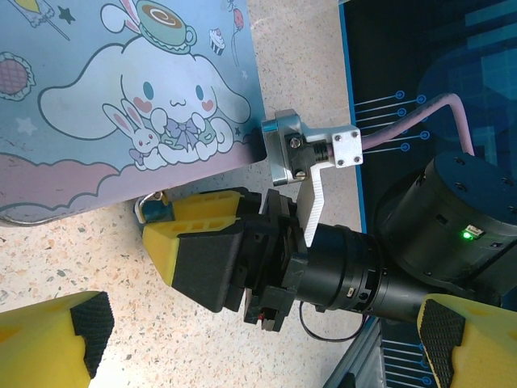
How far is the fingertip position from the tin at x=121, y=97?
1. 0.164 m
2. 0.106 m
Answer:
2. 0.106 m
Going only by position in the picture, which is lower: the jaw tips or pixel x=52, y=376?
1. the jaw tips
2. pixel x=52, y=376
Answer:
2. pixel x=52, y=376
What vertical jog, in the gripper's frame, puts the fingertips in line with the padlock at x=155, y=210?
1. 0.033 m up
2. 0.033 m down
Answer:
2. 0.033 m down
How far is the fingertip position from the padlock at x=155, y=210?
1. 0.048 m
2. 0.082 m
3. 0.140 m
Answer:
3. 0.140 m
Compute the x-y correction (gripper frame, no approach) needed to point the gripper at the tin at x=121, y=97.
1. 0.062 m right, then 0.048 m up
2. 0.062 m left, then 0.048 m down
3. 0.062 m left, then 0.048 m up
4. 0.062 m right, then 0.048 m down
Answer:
3. 0.062 m left, then 0.048 m up
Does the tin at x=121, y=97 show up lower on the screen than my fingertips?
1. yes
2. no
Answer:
2. no
